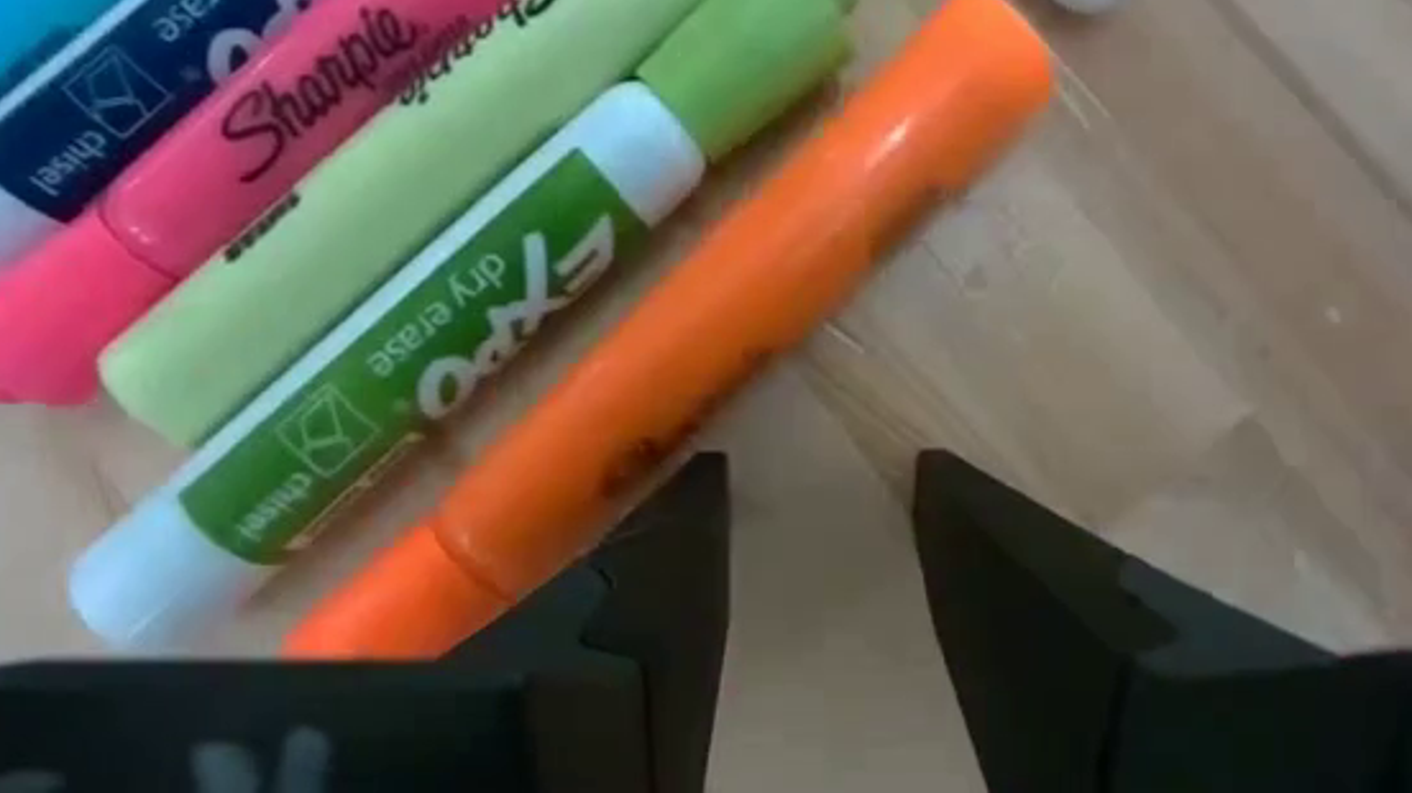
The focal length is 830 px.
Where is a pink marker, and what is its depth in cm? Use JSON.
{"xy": [34, 331], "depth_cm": 10.6}
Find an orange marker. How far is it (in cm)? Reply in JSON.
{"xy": [922, 129], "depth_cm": 9.7}
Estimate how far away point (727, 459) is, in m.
0.11
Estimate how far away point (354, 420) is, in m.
0.10
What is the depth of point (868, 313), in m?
0.11
